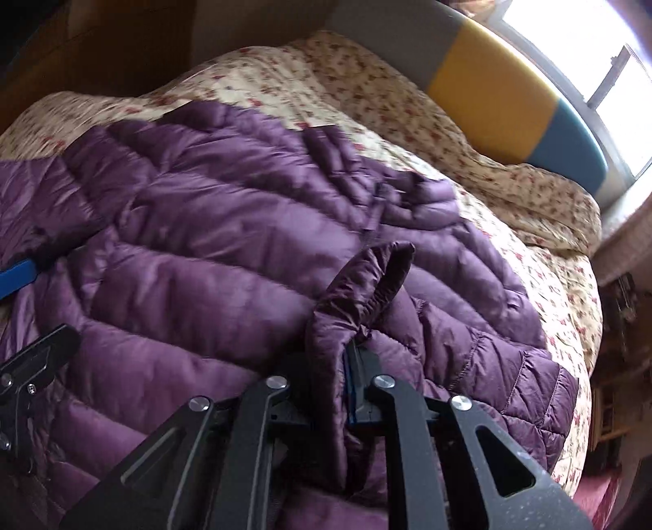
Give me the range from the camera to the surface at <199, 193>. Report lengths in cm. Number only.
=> 14.7
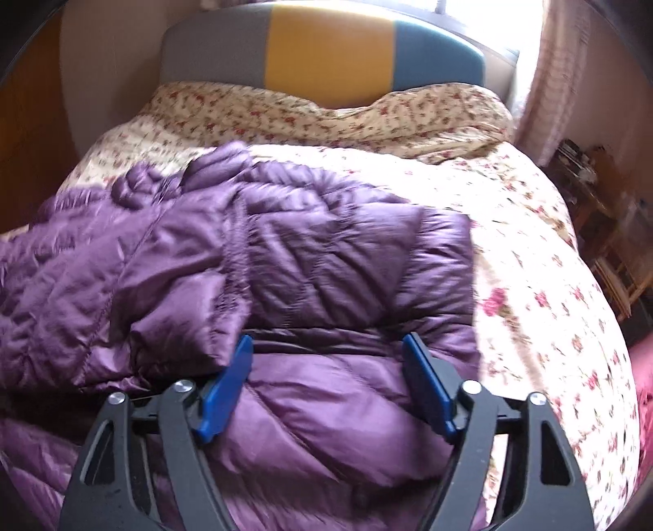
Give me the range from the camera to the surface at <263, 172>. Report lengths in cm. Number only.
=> 20.9
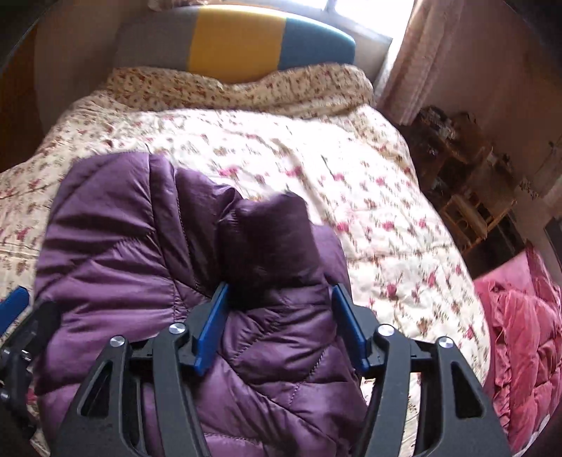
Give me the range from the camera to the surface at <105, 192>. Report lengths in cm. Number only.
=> 9.9
